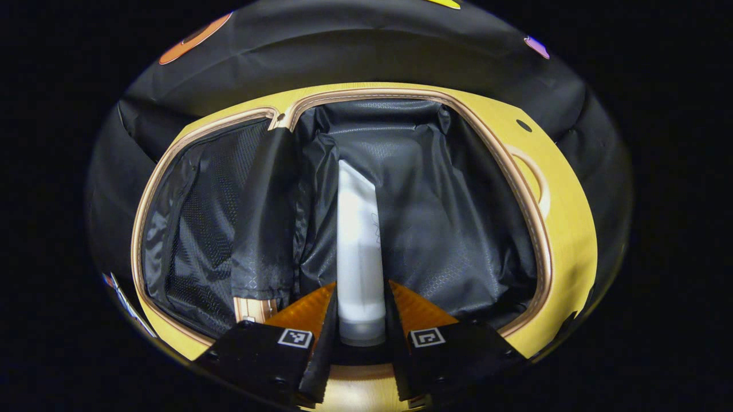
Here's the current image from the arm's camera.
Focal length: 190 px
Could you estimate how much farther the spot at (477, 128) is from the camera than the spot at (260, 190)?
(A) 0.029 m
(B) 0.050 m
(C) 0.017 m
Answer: A
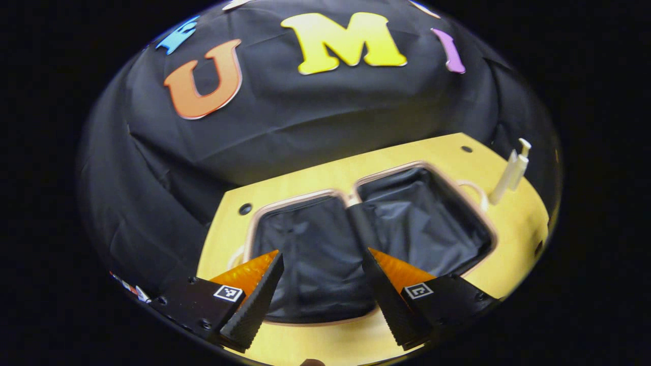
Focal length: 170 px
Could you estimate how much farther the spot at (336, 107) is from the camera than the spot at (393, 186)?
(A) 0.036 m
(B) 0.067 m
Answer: B
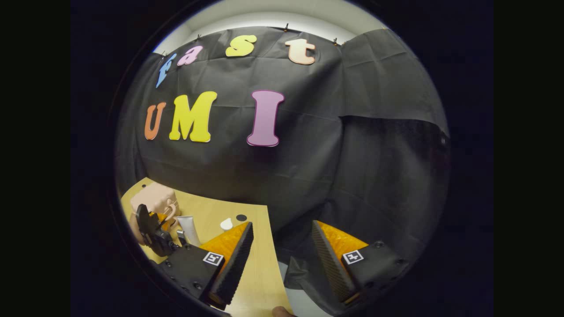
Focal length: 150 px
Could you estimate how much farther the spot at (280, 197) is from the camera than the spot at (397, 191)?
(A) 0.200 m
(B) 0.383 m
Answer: B
